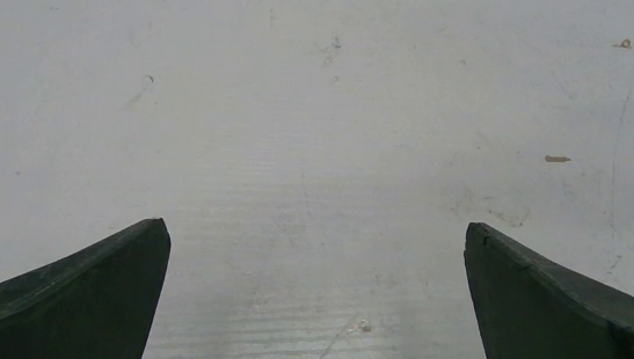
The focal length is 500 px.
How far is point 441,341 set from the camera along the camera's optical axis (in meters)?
0.20

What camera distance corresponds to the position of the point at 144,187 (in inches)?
8.78

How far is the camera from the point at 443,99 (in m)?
0.25

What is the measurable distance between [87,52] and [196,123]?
7.3cm

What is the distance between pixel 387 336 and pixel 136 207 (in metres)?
0.12

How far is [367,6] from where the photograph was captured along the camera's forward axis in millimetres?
277

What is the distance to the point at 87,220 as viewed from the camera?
0.21 metres

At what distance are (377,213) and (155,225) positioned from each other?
0.347ft

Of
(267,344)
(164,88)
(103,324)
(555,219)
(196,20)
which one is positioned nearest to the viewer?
(103,324)

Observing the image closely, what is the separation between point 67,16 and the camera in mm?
267

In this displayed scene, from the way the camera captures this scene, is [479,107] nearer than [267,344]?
No

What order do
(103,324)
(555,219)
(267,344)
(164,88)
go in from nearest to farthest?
(103,324), (267,344), (555,219), (164,88)

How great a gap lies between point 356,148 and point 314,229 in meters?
0.04

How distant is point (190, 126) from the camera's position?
0.780 feet

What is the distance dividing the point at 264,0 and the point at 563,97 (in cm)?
16.7

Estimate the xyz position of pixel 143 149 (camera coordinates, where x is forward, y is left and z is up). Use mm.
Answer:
(232, 79, 14)

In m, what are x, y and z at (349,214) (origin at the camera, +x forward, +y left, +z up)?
(0.220, -0.014, -0.015)

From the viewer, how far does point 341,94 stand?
249 millimetres

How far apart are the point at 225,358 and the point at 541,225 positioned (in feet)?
0.48

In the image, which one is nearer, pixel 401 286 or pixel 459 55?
pixel 401 286

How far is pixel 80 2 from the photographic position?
0.889 ft

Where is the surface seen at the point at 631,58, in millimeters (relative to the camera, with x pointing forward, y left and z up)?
(266, -171, 66)

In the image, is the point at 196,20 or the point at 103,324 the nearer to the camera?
the point at 103,324
